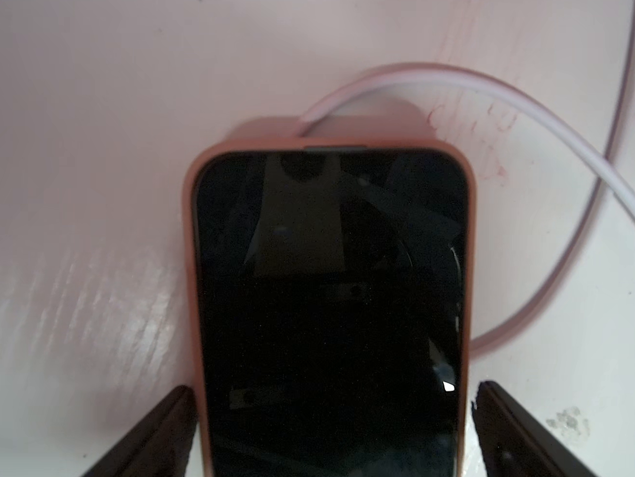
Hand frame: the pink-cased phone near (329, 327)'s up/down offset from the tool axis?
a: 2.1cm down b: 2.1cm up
b
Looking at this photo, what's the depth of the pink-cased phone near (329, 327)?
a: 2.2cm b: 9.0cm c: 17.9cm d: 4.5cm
b
